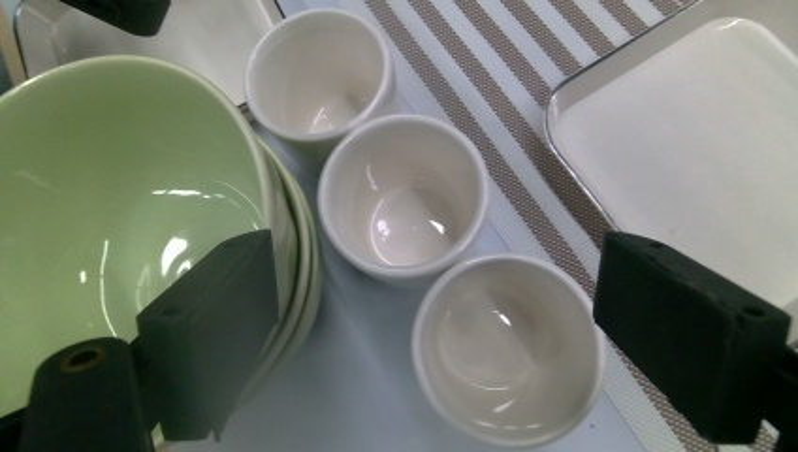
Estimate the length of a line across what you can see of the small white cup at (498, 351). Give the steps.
Physical size ≈ 6.1 cm
Endpoints: (413, 351), (603, 351)
Size in the image = 603 − 413 = 190 px
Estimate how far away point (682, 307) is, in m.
0.068
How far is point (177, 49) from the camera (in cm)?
26.1
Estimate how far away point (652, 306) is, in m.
0.075
